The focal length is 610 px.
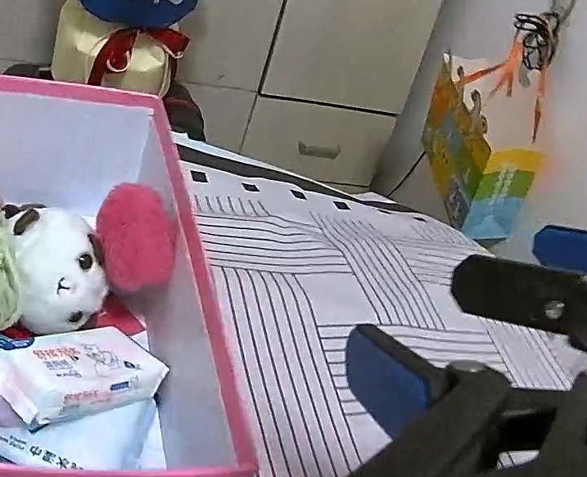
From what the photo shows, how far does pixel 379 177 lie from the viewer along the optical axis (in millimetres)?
1442

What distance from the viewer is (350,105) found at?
1.28 m

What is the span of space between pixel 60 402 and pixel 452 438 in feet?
0.71

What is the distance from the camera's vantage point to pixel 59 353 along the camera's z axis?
276 millimetres

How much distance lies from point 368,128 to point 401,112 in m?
0.09

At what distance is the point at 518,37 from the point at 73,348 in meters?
0.85

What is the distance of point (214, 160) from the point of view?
23.76 inches

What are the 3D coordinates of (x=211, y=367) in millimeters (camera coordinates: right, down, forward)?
(-33, 54, 250)

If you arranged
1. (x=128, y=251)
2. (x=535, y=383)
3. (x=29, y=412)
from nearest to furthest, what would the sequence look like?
1. (x=29, y=412)
2. (x=128, y=251)
3. (x=535, y=383)

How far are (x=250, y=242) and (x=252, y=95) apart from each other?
74.2 centimetres

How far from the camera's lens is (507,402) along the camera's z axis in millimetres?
94

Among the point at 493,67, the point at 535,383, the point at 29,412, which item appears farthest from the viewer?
the point at 493,67

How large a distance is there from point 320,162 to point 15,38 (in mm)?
698

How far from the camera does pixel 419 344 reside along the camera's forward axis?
47.0 cm

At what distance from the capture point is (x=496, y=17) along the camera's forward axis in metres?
1.07

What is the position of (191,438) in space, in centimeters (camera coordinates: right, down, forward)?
(-4.3, 9.1, 26.3)

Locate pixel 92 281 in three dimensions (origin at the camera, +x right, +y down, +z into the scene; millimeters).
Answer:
(-110, 25, 323)

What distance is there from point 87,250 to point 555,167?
801mm

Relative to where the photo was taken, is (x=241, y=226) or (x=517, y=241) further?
(x=517, y=241)

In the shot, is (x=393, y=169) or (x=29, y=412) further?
(x=393, y=169)

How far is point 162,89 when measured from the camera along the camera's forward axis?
2.957 feet

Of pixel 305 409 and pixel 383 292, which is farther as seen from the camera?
pixel 383 292

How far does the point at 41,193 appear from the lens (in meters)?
0.42
